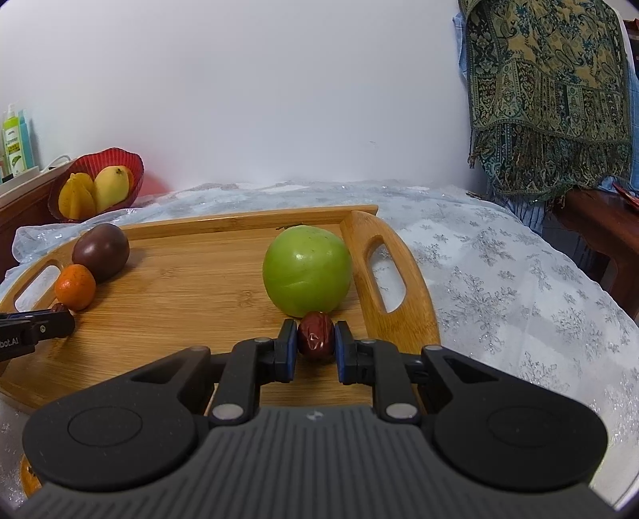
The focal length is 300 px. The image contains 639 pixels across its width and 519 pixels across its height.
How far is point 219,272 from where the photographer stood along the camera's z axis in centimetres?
25.0

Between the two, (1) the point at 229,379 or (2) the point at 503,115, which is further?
(2) the point at 503,115

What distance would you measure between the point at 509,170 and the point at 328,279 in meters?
0.480

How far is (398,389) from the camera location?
6.7 cm

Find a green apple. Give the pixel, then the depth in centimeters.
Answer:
(308, 270), 17.3 centimeters

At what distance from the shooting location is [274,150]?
1.982 feet

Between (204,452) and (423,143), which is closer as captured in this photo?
(204,452)

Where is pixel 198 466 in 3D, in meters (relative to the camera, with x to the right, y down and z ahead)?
(-0.021, 0.037, 0.039)

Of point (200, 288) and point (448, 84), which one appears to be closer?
point (200, 288)

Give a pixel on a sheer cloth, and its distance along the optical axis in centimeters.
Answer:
(499, 280), 23.7 centimeters

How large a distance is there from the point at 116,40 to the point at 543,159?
3.244 ft

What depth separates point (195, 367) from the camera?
2.99 inches

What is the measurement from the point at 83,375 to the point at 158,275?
0.403ft

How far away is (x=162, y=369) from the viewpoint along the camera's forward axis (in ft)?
0.248

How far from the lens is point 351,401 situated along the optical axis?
140 millimetres

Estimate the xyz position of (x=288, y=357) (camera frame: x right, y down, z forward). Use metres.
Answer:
(-0.010, 0.035, 0.099)

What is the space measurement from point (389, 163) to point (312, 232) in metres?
0.507

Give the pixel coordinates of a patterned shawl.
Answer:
(546, 92)

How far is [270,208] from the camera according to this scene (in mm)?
415

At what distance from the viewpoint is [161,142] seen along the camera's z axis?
1.883ft
